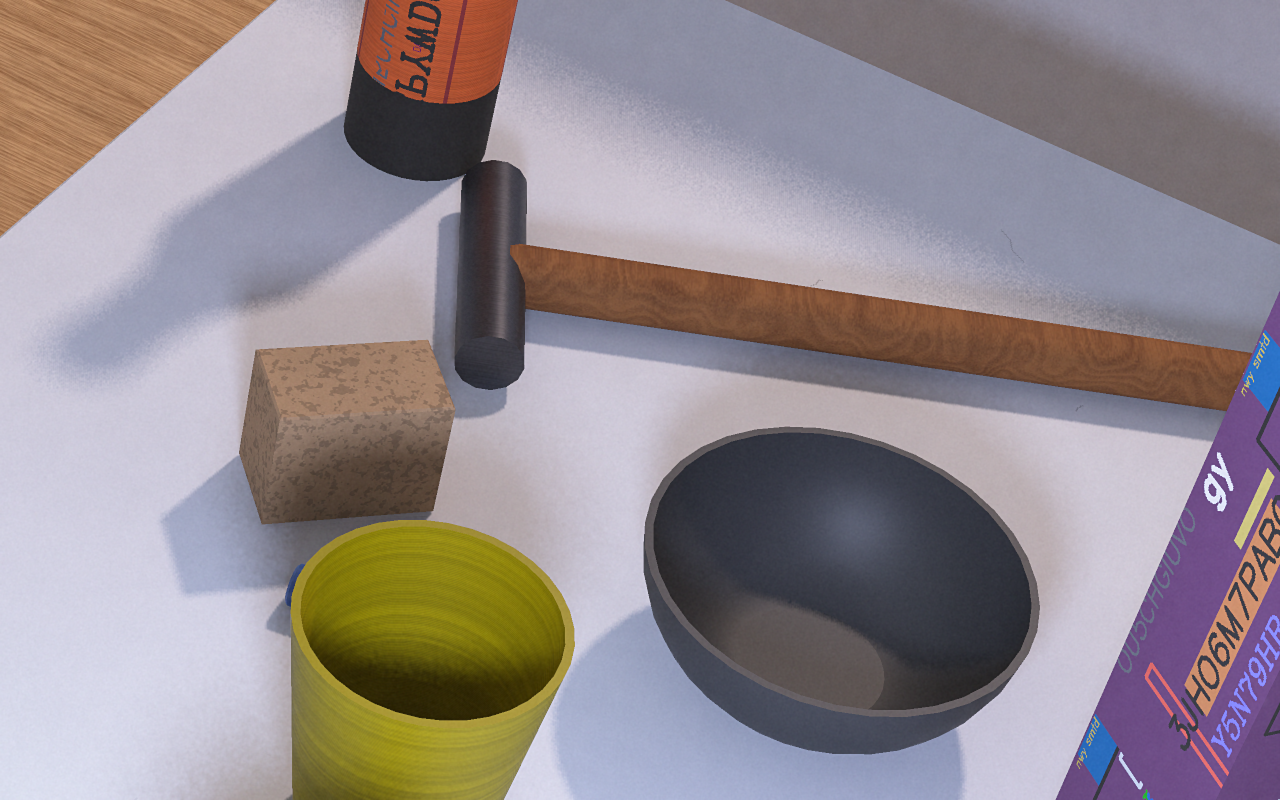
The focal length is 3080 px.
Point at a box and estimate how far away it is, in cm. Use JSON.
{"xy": [345, 431], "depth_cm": 107.6}
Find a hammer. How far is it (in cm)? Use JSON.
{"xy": [784, 315], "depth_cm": 121.3}
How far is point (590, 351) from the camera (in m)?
1.205
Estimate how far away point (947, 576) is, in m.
1.111
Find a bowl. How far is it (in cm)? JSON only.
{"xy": [836, 589], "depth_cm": 112.3}
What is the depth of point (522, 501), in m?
1.133
